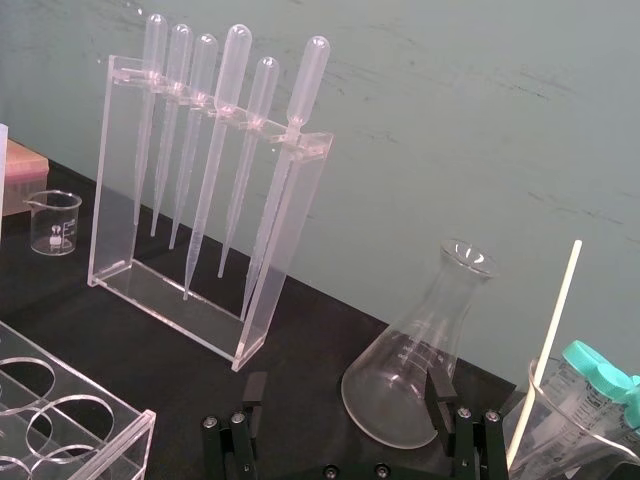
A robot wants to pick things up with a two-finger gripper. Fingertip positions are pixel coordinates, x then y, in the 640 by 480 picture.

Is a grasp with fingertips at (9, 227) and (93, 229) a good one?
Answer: Yes

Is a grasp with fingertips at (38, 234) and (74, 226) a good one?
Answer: No

